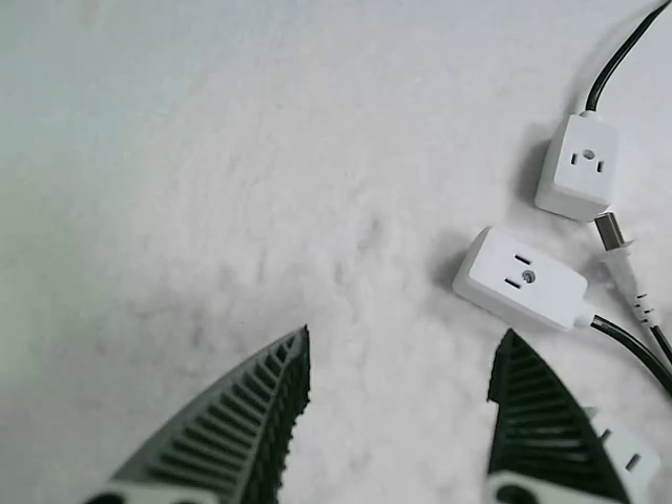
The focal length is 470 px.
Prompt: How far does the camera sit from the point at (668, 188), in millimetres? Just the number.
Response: 240

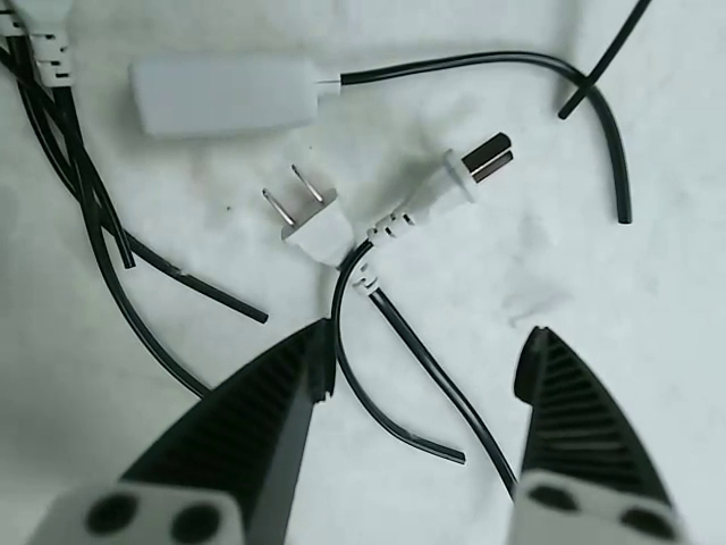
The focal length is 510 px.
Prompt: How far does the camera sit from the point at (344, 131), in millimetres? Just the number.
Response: 170

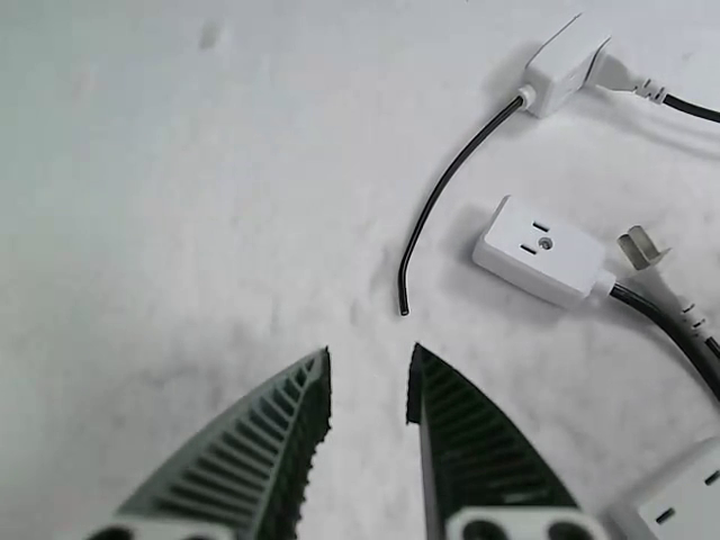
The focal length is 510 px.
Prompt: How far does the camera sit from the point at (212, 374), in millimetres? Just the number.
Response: 219

